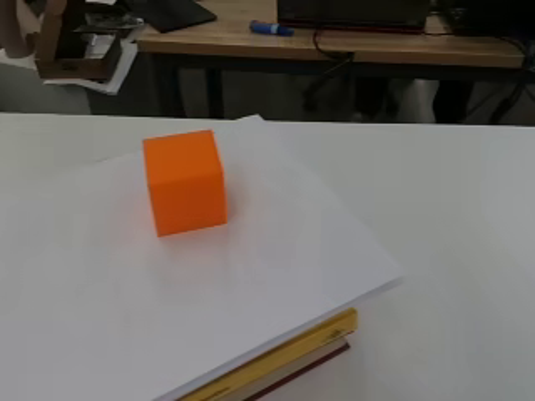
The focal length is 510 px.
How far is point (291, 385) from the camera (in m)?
0.457
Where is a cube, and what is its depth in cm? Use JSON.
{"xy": [184, 181], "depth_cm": 33.4}
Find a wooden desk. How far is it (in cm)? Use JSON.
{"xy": [335, 45], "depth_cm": 121.5}
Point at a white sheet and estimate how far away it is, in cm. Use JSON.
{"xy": [209, 283], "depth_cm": 32.7}
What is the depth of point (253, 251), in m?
0.345
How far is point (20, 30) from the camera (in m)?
1.526
